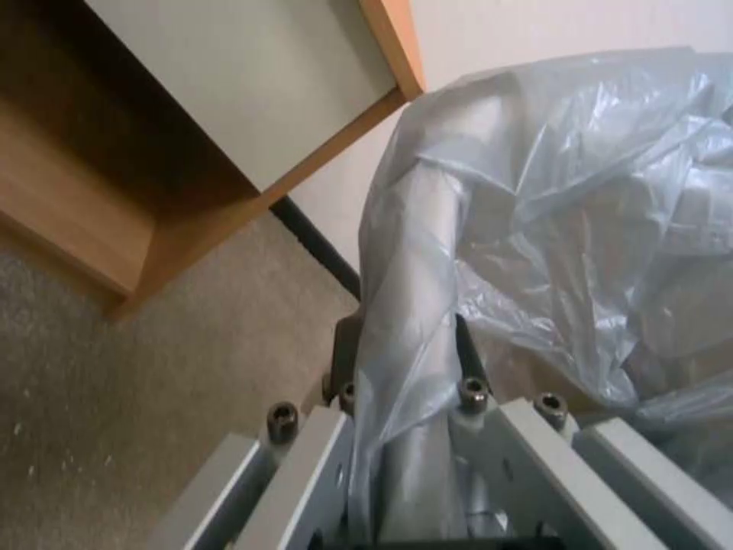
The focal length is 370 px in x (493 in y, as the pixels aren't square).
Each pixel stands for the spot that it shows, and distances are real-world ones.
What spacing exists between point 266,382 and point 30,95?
1.457 ft

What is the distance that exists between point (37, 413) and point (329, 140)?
373 mm

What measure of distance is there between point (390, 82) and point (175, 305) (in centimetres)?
42.6

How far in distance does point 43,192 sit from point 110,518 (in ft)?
0.904

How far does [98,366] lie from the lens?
1.450 ft

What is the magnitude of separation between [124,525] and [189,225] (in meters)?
0.270

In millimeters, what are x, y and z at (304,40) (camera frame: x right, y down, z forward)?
(-43, -129, 263)

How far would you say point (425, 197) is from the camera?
0.123 meters

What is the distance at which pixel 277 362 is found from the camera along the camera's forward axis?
711mm

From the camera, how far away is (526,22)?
0.587 meters

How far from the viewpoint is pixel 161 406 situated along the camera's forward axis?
1.647 feet

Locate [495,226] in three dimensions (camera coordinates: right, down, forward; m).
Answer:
(0.052, -0.016, 0.148)

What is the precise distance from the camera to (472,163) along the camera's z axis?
13.0 centimetres

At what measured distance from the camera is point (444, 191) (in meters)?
0.126

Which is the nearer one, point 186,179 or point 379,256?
point 379,256

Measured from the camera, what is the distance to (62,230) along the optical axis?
388 millimetres

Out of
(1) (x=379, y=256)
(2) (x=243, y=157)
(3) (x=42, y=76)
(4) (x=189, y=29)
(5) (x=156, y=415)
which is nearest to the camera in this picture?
(1) (x=379, y=256)

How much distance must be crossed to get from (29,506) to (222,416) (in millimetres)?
248

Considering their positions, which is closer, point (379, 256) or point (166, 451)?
point (379, 256)

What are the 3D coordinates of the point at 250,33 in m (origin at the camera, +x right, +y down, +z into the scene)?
(-0.081, -0.131, 0.259)

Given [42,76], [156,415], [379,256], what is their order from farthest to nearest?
[156,415] → [42,76] → [379,256]

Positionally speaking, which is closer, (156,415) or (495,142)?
(495,142)

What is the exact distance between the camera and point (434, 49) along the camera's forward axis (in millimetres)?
608
